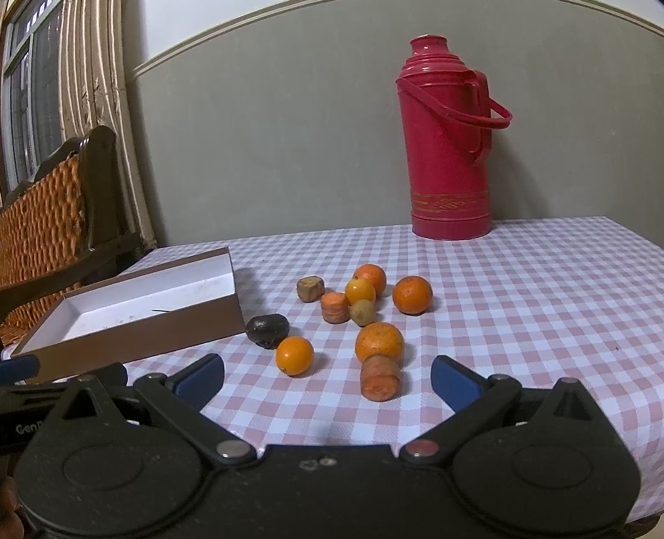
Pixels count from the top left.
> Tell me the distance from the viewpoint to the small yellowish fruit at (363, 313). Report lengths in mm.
301 mm
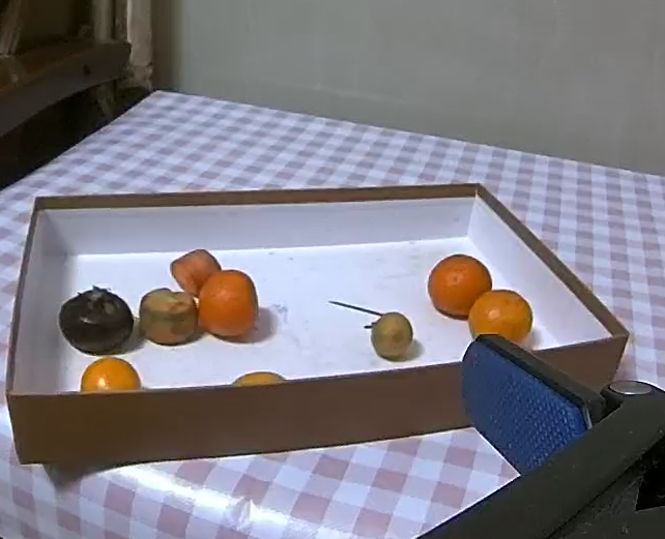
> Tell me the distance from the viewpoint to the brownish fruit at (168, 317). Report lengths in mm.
435 mm
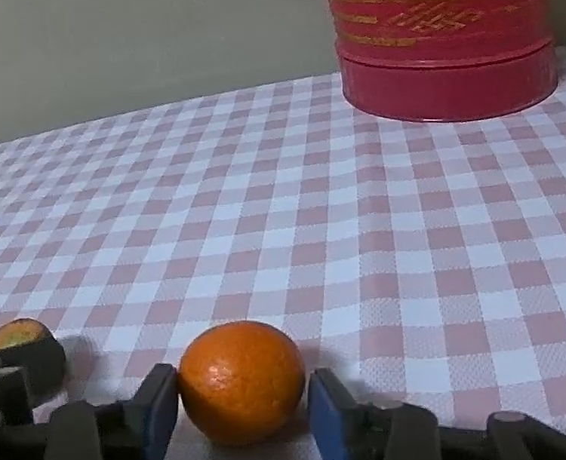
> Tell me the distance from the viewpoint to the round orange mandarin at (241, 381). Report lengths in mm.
133 mm
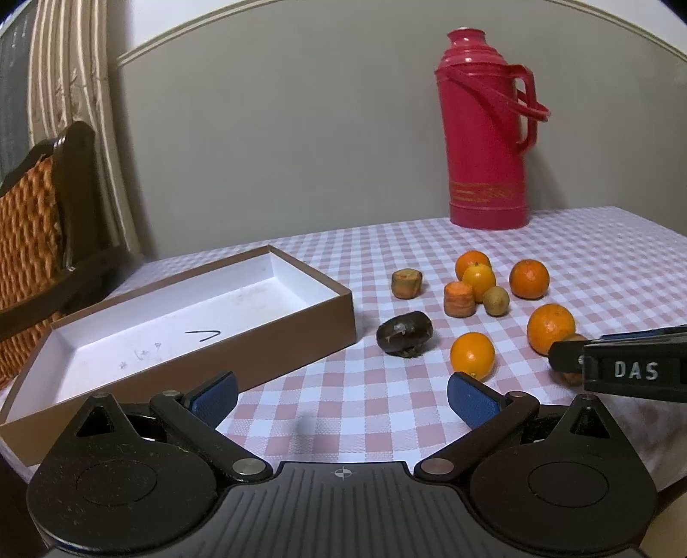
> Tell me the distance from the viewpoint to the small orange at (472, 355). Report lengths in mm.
189 mm
